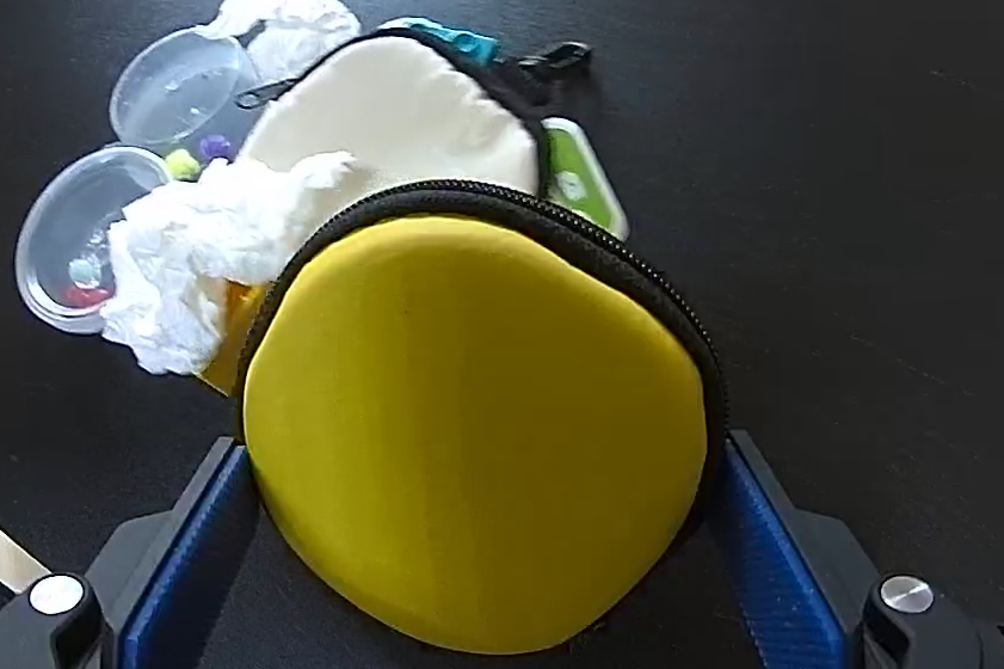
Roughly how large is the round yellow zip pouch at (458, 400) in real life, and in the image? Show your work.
Real size ≈ 7.1 cm
Edge pixels: (298, 253), (648, 573)
Size in pixels = √((648 - 298)² + (573 - 253)²) = 474 px
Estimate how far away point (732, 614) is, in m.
0.15
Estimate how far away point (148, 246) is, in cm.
16.3
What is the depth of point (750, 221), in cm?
19.9
